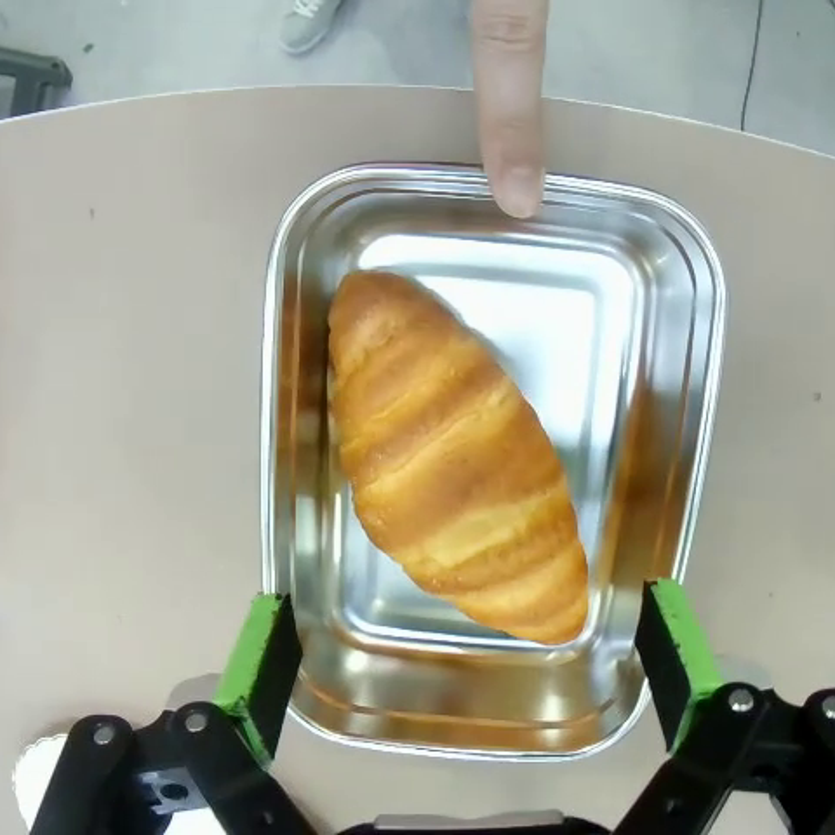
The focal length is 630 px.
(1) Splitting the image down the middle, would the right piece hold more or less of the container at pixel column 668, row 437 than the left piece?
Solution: more
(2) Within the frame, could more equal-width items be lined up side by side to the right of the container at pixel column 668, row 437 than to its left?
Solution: no
